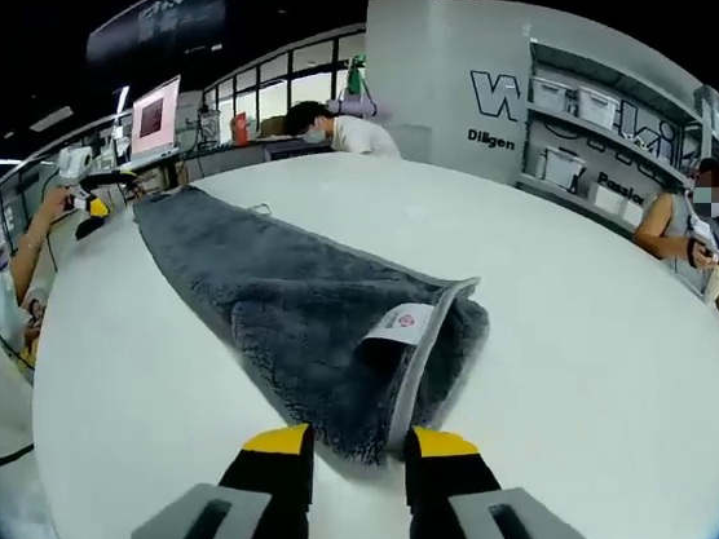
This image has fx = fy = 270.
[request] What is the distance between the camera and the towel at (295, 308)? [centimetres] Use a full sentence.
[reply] The distance between the lens and the towel at (295, 308) is 18.3 cm.
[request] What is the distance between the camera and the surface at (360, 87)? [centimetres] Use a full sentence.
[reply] The distance between the lens and the surface at (360, 87) is 215.2 cm.
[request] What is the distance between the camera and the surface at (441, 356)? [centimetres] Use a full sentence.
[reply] The distance between the lens and the surface at (441, 356) is 16.1 cm.
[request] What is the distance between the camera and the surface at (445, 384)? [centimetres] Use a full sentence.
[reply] The distance between the lens and the surface at (445, 384) is 14.8 cm.
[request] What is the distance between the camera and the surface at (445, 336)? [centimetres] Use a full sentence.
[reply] The distance between the lens and the surface at (445, 336) is 17.2 cm.
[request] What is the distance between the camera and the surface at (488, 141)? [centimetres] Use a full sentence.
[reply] The distance between the lens and the surface at (488, 141) is 215.7 cm.
